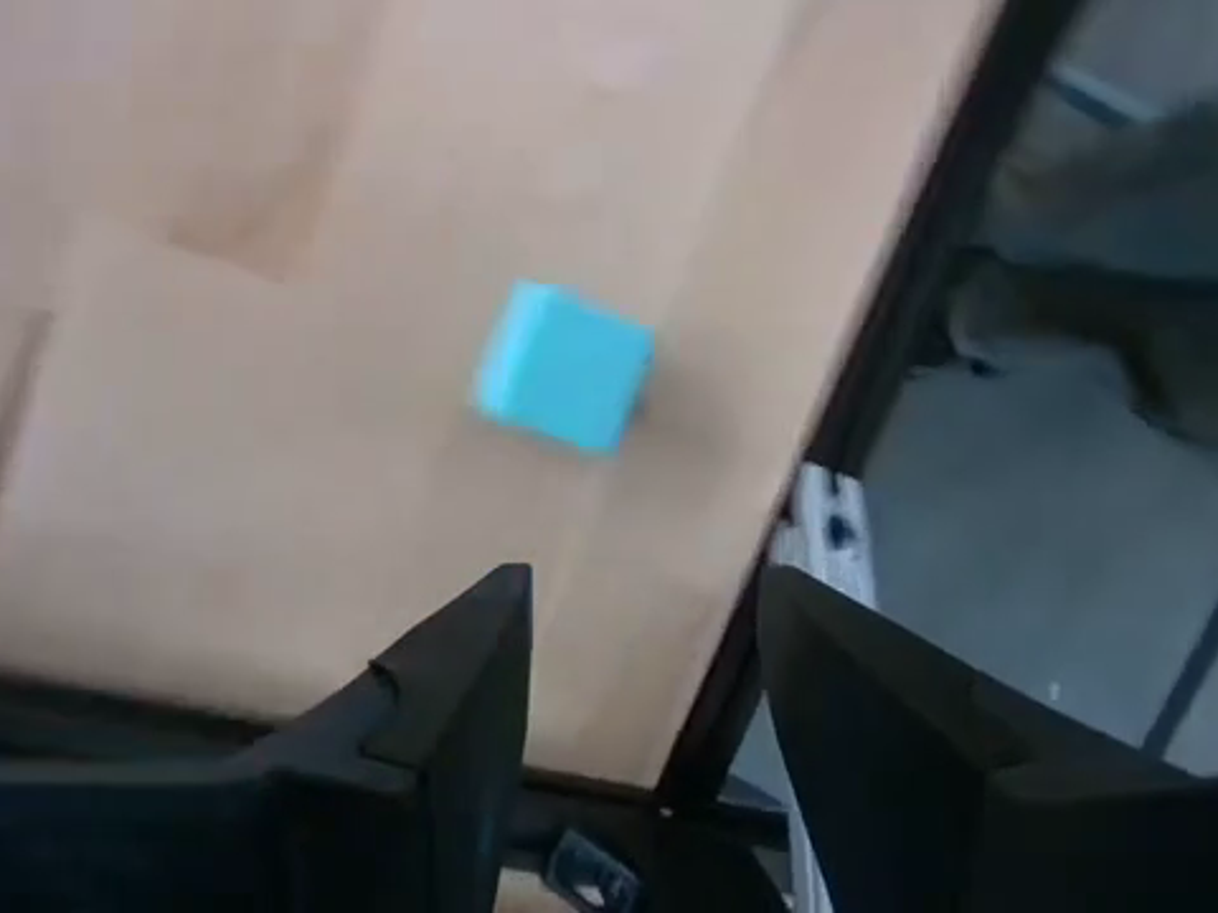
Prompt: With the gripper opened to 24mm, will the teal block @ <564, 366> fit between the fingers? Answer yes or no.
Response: no

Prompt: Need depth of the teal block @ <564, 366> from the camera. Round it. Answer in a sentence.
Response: The estimated depth of the teal block @ <564, 366> from the camera is 20cm.

